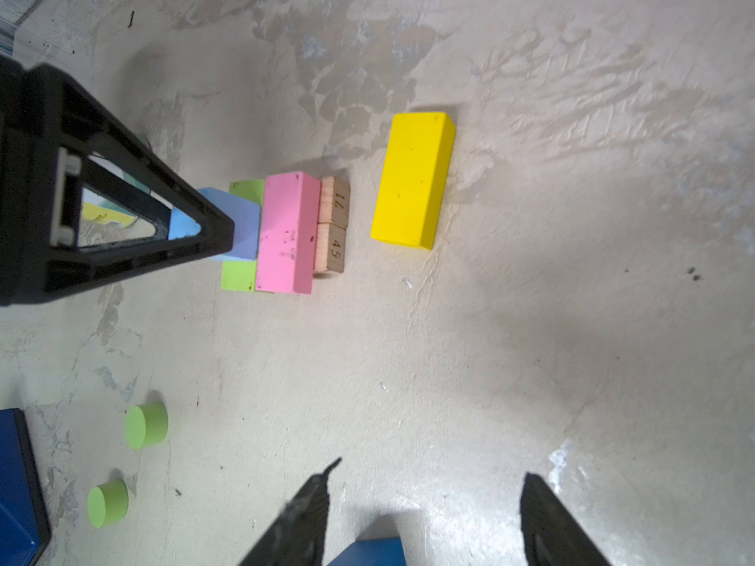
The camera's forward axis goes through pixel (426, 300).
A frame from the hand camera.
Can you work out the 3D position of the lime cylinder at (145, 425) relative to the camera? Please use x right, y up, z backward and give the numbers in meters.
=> -0.206, -0.085, -0.255
